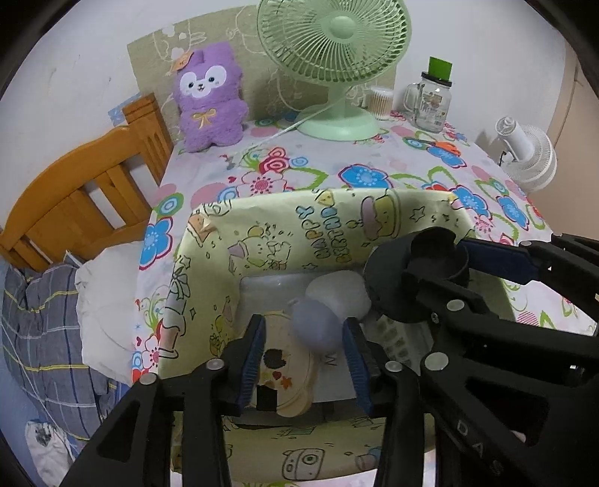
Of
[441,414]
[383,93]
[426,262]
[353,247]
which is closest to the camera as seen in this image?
[441,414]

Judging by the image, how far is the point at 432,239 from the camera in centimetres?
12.3

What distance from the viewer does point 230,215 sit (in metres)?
0.145

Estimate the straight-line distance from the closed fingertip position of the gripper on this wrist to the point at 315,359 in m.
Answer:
0.033

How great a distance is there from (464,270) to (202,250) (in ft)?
0.519

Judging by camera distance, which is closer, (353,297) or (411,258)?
(411,258)

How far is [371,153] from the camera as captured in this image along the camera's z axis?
343 mm

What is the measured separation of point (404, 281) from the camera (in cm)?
11.1

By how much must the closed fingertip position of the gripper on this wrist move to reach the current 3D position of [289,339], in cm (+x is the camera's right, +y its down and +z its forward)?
(-0.8, 1.8, 2.1)

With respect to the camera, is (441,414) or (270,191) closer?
(441,414)

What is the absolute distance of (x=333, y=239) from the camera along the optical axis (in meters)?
0.172

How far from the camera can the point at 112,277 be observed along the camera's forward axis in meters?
0.302

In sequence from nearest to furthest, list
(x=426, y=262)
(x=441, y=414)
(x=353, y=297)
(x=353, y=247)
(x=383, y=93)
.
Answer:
(x=441, y=414) < (x=426, y=262) < (x=353, y=297) < (x=353, y=247) < (x=383, y=93)

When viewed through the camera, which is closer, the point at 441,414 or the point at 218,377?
the point at 441,414

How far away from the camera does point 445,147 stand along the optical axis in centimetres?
37.1

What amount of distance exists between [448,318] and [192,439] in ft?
0.279

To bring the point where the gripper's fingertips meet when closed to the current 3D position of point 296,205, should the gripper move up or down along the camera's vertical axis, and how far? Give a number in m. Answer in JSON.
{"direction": "up", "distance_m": 0.071}

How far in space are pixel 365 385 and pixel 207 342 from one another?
96mm

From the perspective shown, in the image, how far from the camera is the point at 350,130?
361mm

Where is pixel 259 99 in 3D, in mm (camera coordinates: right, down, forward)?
(-93, -356, 410)

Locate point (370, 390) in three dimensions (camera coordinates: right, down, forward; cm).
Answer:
(2.3, 4.3, 6.6)

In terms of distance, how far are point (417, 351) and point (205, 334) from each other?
13.2 centimetres

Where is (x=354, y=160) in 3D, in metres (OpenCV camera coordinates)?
(0.082, -0.158, 0.329)

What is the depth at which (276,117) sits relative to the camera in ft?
1.446

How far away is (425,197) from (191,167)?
1.200 ft

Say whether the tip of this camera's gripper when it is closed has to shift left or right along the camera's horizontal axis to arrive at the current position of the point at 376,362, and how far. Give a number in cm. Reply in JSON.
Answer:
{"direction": "right", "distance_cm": 2.8}

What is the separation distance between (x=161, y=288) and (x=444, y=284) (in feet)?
0.835
